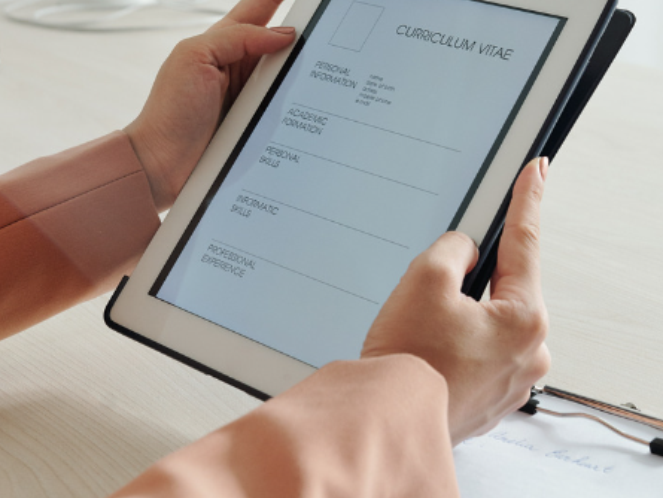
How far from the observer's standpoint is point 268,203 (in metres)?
0.60

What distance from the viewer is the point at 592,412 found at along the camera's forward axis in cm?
57

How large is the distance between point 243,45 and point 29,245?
6.6 inches

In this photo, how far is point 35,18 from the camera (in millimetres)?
1652

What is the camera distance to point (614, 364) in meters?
0.62

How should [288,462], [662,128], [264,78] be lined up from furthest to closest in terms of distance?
1. [662,128]
2. [264,78]
3. [288,462]

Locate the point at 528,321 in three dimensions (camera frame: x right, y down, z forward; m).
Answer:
(0.08, 0.03, 0.47)

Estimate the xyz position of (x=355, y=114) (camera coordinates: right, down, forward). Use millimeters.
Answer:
(12, -70, 586)

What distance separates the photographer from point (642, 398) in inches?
22.8

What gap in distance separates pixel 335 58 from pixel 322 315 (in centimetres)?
15

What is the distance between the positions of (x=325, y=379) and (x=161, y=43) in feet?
3.44

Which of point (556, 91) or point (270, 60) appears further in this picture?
point (270, 60)

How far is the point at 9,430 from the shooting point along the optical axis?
603mm

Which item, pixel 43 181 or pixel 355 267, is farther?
pixel 43 181

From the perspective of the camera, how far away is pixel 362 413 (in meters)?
0.44

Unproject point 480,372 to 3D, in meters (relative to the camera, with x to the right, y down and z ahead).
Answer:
(0.06, 0.05, 0.47)

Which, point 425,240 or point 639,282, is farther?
point 639,282

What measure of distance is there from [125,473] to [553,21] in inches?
11.7

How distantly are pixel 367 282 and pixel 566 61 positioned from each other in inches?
5.6

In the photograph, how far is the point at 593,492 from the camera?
0.51 metres

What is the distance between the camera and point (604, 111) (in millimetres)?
1121

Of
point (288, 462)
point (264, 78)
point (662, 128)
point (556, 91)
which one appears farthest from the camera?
point (662, 128)

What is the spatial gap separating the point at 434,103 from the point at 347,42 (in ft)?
0.26
